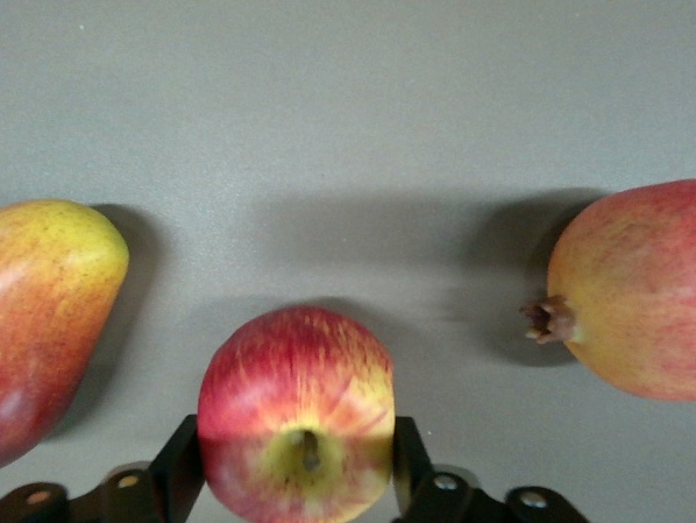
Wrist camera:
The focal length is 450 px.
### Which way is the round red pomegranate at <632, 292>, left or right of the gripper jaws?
To center on the round red pomegranate at <632, 292>, the arm must translate right.

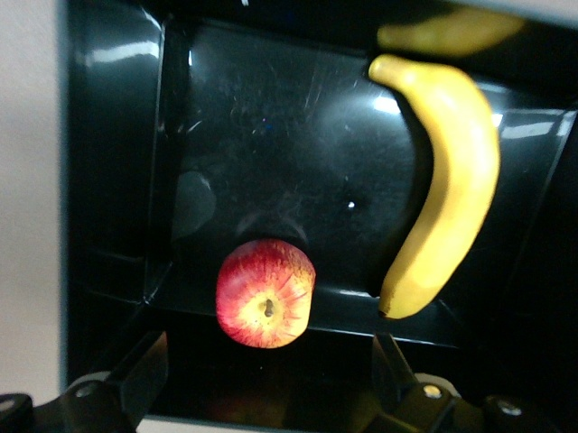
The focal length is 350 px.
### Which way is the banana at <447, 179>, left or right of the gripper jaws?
To center on the banana at <447, 179>, the arm must translate right.

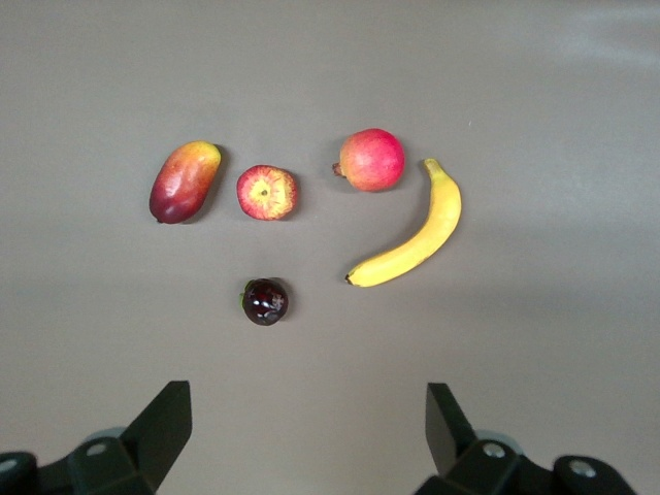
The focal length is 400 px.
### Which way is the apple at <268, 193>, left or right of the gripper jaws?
To center on the apple at <268, 193>, the arm must translate left.

